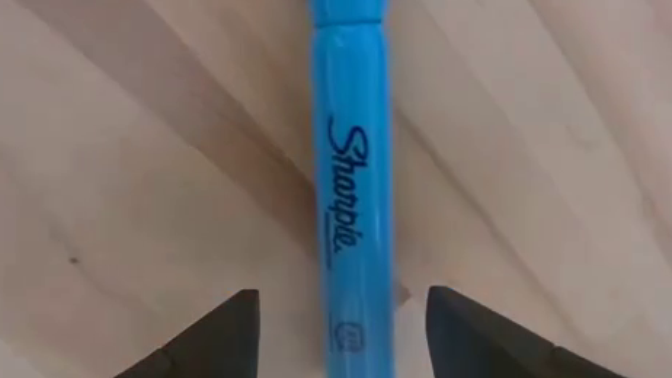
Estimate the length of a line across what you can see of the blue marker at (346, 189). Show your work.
Physical span: about 1.6 cm
Opposite edges: (317, 190), (391, 189)
Span in the image = sqrt((391 - 317)^2 + (190 - 189)^2) = 74 px
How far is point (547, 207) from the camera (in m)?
0.13
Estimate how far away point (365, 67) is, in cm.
9.5
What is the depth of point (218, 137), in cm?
11.4
